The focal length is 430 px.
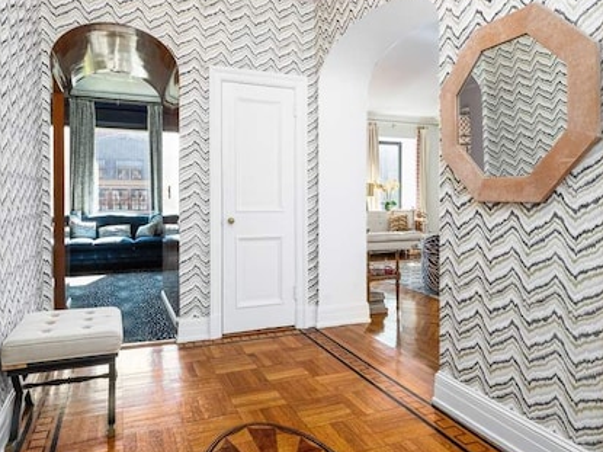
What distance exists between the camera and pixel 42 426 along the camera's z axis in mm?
2117

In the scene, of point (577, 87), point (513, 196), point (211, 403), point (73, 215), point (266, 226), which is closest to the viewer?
point (577, 87)

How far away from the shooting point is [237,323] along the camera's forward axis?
3453 millimetres

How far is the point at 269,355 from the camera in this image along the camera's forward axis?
9.93 ft

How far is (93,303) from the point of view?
172 inches

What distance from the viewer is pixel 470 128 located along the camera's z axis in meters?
2.08

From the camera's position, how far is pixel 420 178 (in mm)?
9093

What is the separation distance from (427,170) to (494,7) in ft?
24.6

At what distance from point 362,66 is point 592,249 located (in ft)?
8.26

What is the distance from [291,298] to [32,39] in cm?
255

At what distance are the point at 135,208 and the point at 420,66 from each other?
5.24m

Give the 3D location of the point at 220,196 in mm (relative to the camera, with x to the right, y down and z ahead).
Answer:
(-629, -231, 3327)

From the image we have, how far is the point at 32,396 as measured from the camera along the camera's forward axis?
2416 mm

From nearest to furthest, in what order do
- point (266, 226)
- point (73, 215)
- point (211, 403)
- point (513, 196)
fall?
point (513, 196) → point (211, 403) → point (266, 226) → point (73, 215)

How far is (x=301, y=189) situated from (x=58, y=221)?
1.85m

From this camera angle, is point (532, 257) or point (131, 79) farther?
point (131, 79)

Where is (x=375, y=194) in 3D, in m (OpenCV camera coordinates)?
(1.49, -0.66, 8.65)

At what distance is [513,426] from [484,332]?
0.39m

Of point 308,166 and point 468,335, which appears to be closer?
point 468,335

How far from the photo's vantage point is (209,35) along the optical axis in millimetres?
3248

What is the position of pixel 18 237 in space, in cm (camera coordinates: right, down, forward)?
(-145, 5, 222)

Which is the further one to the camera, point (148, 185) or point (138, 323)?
point (148, 185)

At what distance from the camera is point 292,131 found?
3.53m
